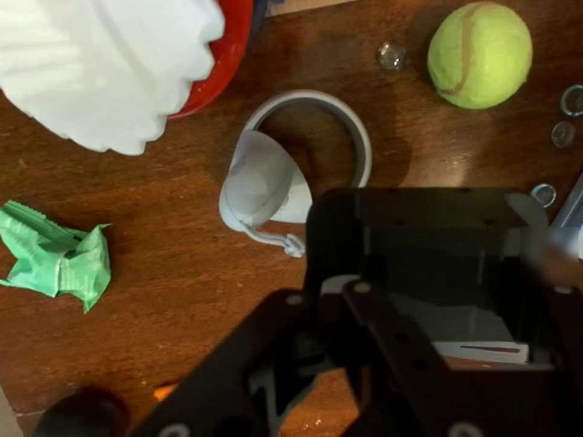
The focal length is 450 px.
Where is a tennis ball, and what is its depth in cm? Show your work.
Pixel: (479, 56)
Edge pixels: (432, 79), (528, 31)
Span in the image = sqrt((528 - 432)**2 + (79 - 31)**2) = 107 px
Actual span ~ 6.1 cm
Distance from the camera = focal length * actual span / span in the image = 450 * 6.1 / 107 = 25.7 cm
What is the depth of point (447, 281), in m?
0.147
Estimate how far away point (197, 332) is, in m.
0.375
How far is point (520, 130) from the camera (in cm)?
33.1
